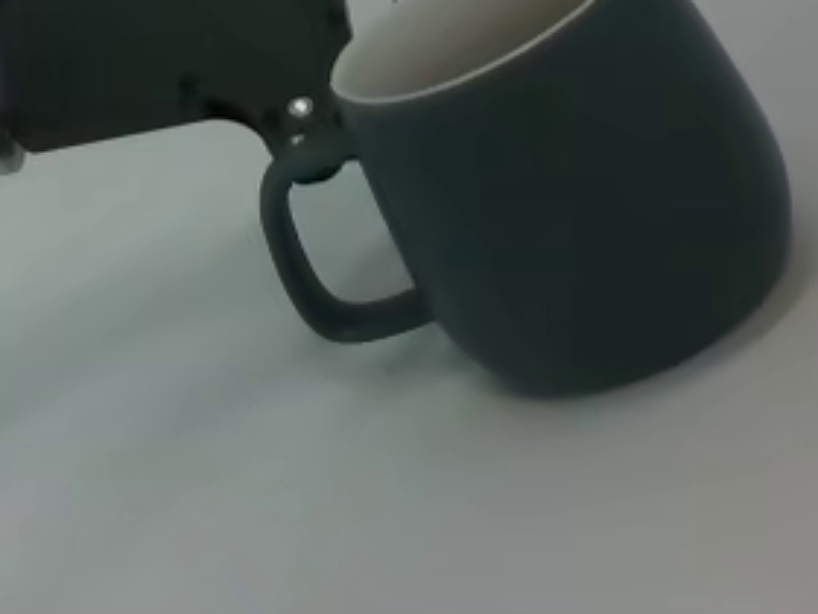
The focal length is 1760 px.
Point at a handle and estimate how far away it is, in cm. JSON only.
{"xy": [346, 320], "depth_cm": 47.4}
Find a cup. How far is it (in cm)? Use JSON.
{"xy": [571, 159], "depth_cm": 39.4}
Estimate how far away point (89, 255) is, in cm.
67.8
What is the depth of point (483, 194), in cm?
40.1
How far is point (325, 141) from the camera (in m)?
0.458
